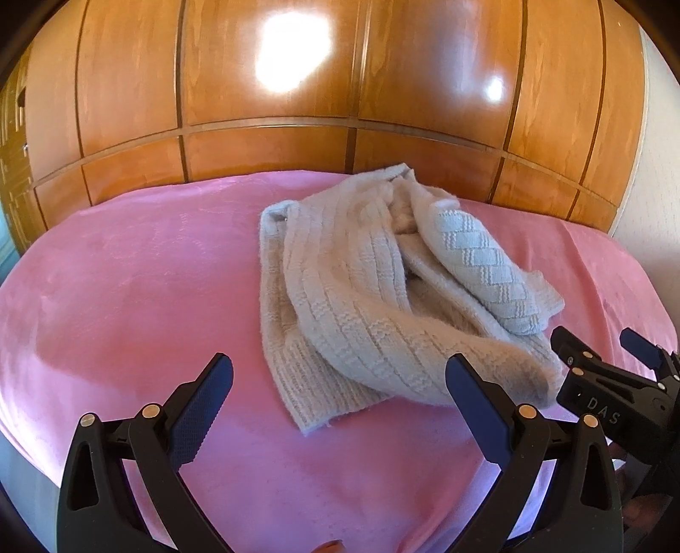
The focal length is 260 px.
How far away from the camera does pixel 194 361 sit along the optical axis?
0.687ft

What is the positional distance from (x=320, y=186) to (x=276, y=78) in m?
0.276

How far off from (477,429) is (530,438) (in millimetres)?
26

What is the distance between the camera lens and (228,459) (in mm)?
152

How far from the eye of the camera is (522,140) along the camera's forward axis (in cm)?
51.6

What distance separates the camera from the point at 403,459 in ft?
0.540

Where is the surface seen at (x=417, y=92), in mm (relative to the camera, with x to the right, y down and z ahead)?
(176, -433, 461)

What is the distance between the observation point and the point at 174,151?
50.7cm

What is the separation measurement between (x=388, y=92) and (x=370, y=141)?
0.127 meters

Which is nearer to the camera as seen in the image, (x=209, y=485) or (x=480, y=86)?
(x=209, y=485)

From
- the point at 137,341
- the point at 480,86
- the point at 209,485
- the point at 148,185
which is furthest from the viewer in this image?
the point at 148,185

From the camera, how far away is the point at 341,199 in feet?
1.412

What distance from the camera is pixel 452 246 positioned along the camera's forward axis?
10.10 inches

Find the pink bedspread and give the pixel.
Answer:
[128,277]

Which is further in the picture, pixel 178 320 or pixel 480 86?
pixel 480 86

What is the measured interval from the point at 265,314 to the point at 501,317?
0.247 metres

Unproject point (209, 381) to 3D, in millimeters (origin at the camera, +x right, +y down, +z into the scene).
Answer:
(-49, 37, 87)

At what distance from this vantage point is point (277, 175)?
530mm
